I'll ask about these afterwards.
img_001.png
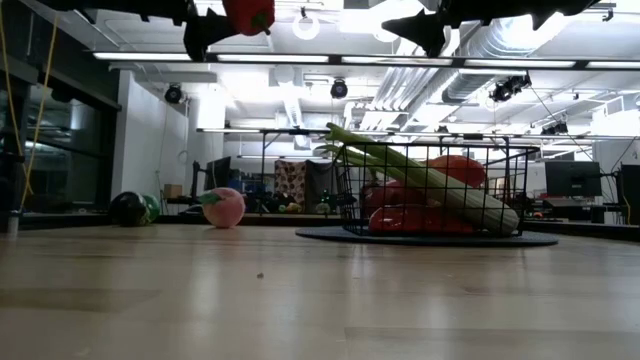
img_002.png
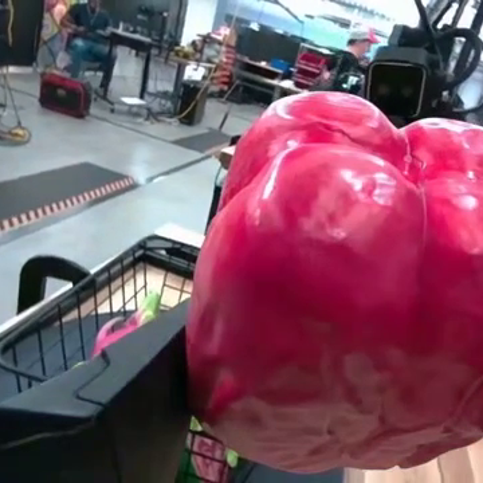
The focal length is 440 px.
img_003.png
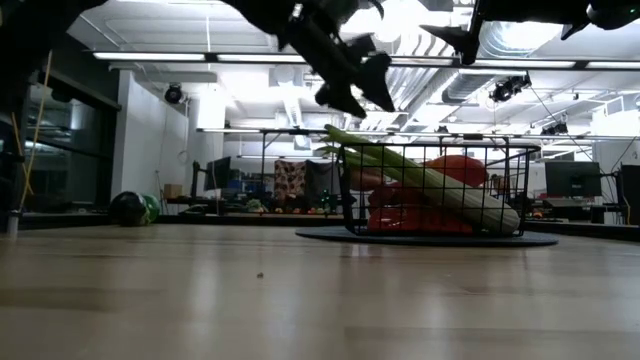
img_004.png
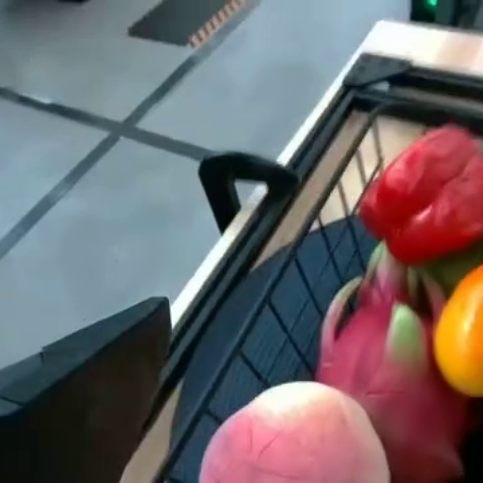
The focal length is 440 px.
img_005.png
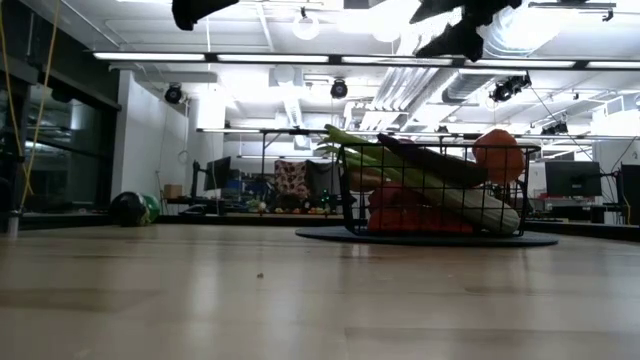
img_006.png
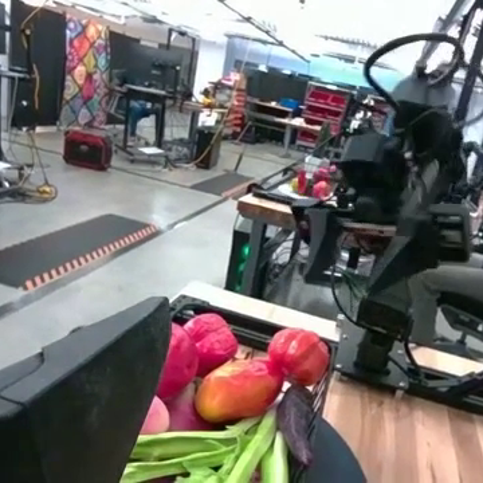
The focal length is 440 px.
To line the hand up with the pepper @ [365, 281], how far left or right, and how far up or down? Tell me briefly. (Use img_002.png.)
Move 0.0 cm right and 2.7 cm up.
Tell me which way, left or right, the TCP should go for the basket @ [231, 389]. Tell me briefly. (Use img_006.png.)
Looks like left.
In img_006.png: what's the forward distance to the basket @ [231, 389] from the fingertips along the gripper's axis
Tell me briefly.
29.0 cm.
